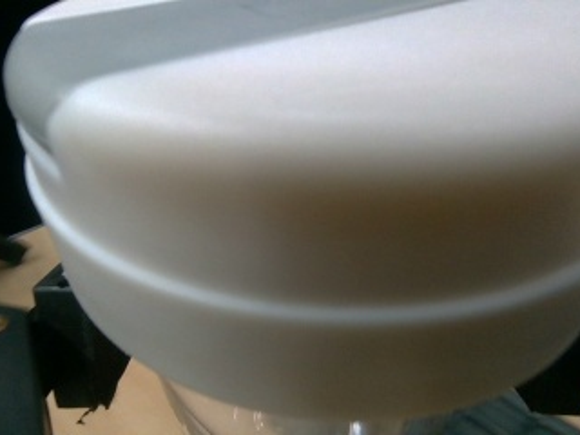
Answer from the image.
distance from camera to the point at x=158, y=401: 248 mm
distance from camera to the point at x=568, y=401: 79 mm
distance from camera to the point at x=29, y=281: 344 mm
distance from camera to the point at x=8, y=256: 350 mm
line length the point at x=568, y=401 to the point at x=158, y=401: 234 mm
